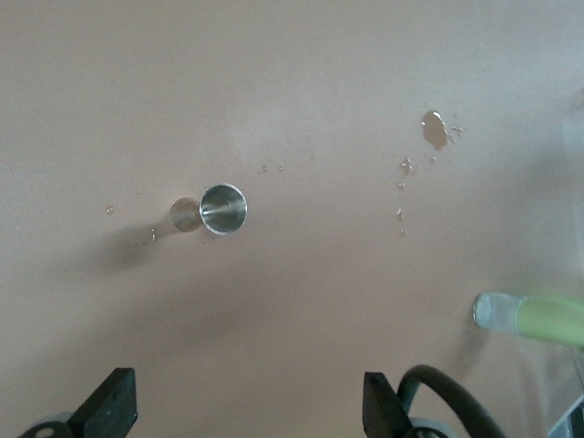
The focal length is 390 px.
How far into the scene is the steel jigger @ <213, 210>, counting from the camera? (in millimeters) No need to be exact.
It's 378 millimetres away.

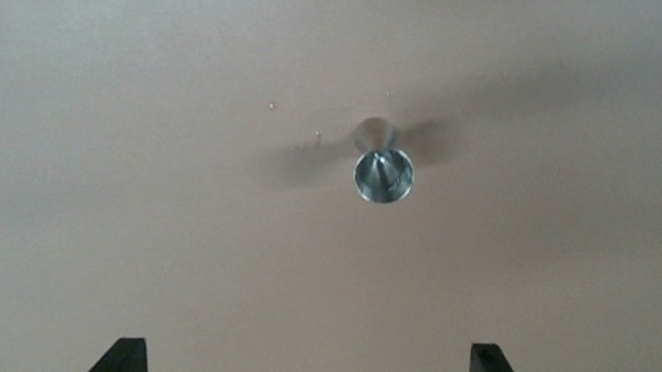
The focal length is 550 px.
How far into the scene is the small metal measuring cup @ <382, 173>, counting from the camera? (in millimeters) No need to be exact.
It's 448 millimetres away.

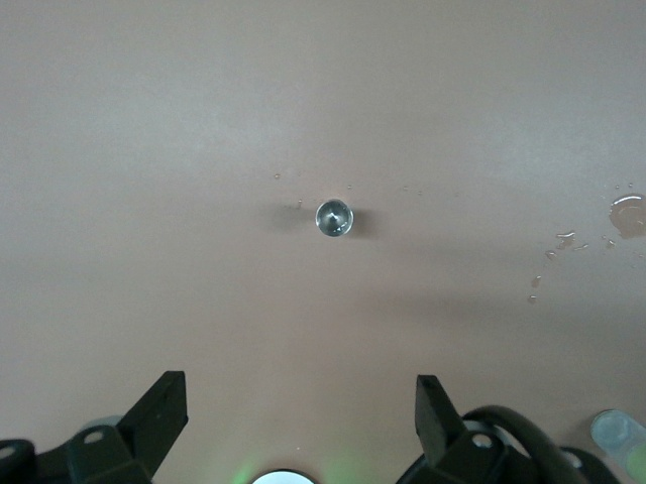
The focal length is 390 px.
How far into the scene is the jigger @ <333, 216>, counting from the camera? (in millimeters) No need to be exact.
It's 519 millimetres away.

